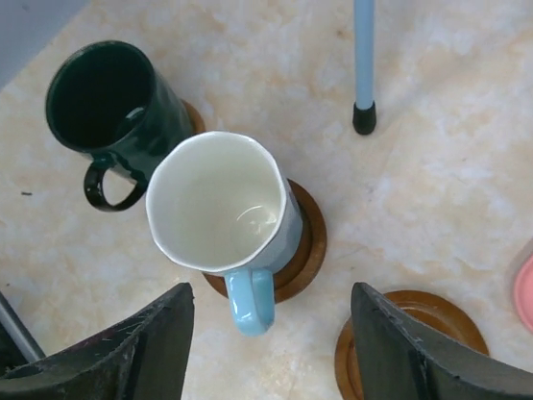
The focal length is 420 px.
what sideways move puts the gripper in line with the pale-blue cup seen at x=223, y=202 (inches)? 1.6 in left
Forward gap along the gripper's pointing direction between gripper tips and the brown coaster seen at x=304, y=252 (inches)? 4.8 in
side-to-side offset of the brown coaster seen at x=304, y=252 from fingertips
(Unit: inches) 0.8 in right
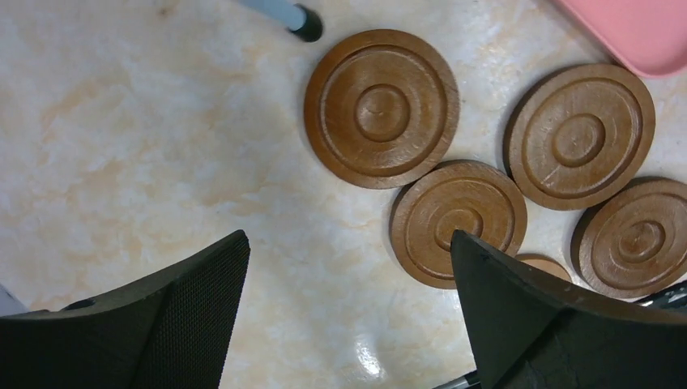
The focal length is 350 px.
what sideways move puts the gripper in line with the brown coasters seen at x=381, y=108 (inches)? 0.9 in right
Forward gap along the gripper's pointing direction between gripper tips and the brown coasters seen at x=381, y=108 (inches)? 4.9 in
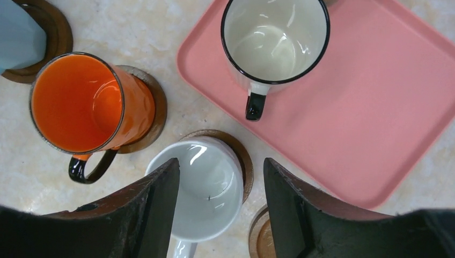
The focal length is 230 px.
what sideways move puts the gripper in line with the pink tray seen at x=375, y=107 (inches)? 7.2 in right
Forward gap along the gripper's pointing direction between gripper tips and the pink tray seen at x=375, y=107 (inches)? 4.7 in
